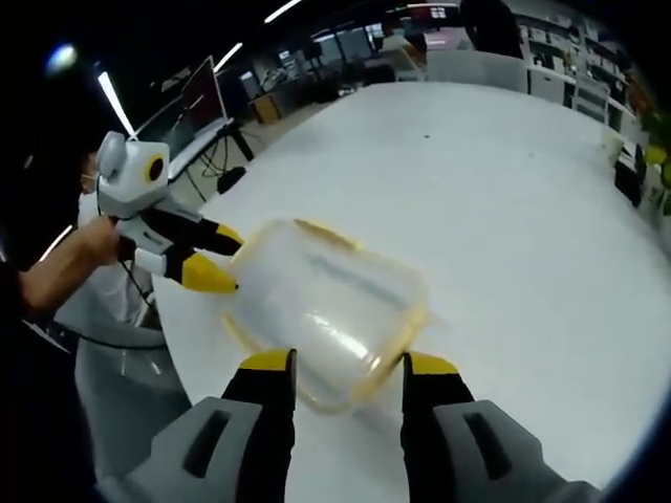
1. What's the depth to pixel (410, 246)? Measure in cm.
roughly 23.3 cm
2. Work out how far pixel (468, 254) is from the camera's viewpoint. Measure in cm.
roughly 20.4 cm
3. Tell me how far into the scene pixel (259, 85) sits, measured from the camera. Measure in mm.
roughly 3693 mm
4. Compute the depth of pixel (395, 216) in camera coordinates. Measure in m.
roughly 0.267 m
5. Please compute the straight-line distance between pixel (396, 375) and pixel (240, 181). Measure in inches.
roughly 22.2 in
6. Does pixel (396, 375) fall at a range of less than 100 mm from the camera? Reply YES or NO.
NO
